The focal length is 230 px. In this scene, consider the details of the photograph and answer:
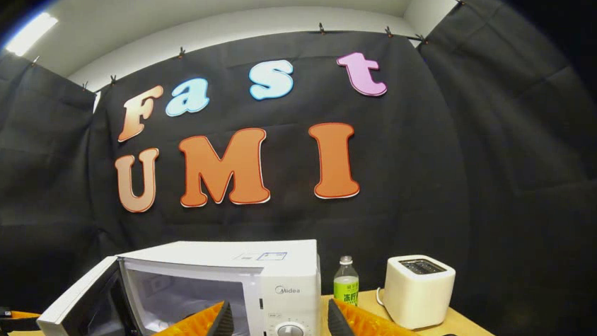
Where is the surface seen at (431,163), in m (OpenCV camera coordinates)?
(0.500, -0.039, 0.747)

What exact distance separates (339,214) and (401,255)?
28.8 centimetres

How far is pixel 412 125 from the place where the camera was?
2.579 feet

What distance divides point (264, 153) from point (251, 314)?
0.606 m

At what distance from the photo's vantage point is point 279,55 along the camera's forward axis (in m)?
0.891

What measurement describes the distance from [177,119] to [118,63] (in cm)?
105.9

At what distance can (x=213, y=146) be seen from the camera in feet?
2.660

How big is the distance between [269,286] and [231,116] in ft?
2.418

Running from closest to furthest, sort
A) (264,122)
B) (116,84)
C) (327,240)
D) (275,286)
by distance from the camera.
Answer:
(275,286)
(327,240)
(264,122)
(116,84)

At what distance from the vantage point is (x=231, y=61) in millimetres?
899

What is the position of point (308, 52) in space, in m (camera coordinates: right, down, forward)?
(0.059, -0.592, 0.888)

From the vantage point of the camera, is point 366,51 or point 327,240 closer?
point 327,240

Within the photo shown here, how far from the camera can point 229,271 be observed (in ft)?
0.987

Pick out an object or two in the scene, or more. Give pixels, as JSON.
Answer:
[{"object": "microwave oven", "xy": [240, 296]}]

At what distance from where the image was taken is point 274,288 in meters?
0.263

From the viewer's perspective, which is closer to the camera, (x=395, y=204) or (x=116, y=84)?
(x=395, y=204)

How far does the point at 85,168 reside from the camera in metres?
0.789

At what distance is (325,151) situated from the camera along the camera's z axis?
2.568 ft
